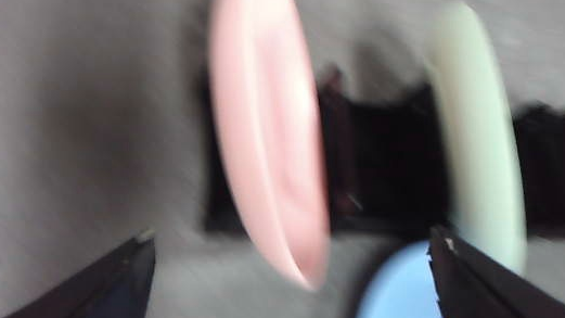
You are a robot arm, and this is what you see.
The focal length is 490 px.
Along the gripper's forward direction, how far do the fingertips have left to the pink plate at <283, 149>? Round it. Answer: 10 in along the approach axis.
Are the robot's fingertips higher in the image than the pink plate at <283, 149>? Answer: No.
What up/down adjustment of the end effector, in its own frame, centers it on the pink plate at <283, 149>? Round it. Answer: It's 3 in down in the gripper's frame.
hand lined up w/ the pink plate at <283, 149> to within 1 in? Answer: No.
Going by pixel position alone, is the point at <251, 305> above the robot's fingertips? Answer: No.
